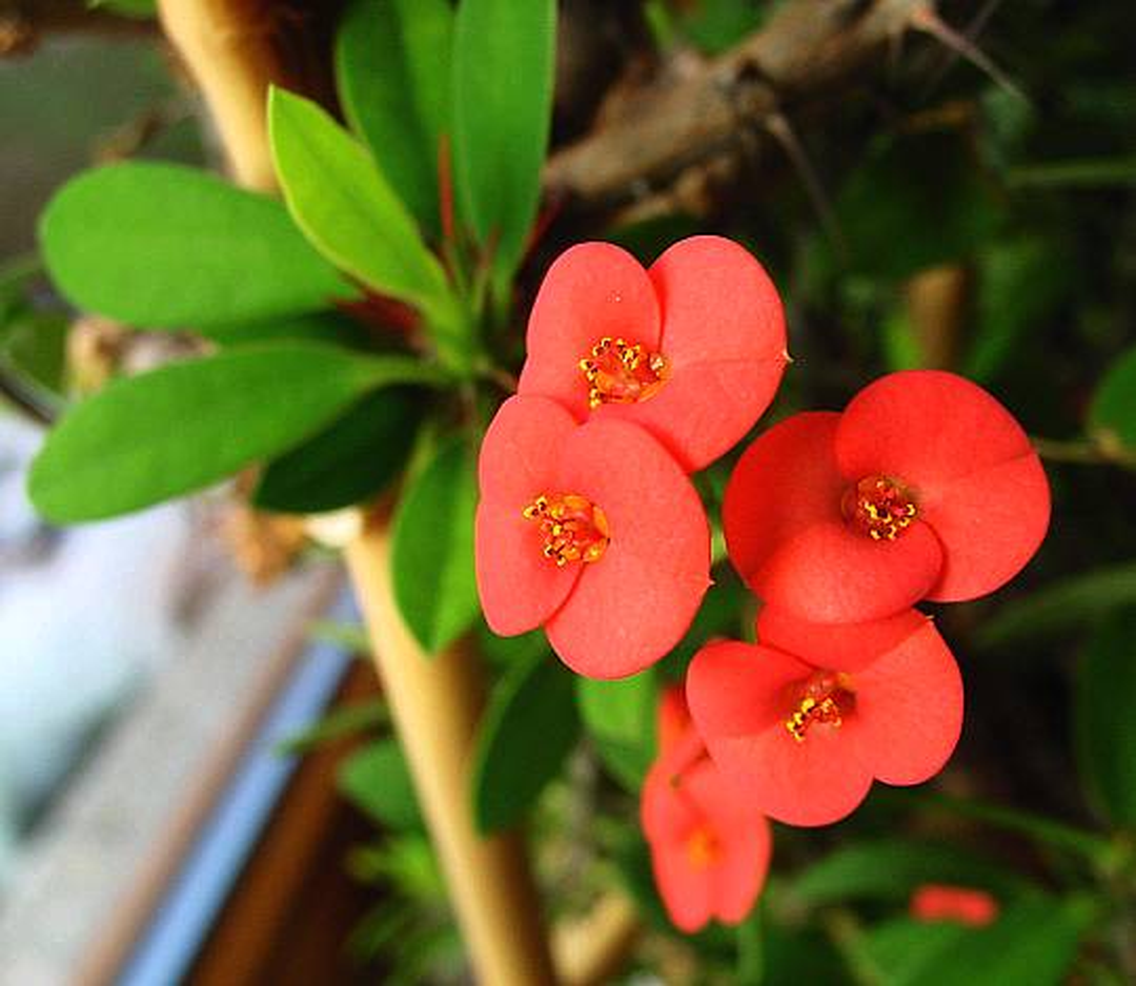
Question: Tell me if the green leaf at (198, 423) is wider than 2 centimeters.
Answer: No.

Question: How far into the scene is the green leaf at (198, 423), counting from the camera?
Answer: 12.9 centimeters.

Question: is the flower cluster at (781, 526) thinner than 2.2 centimeters across
Answer: No.

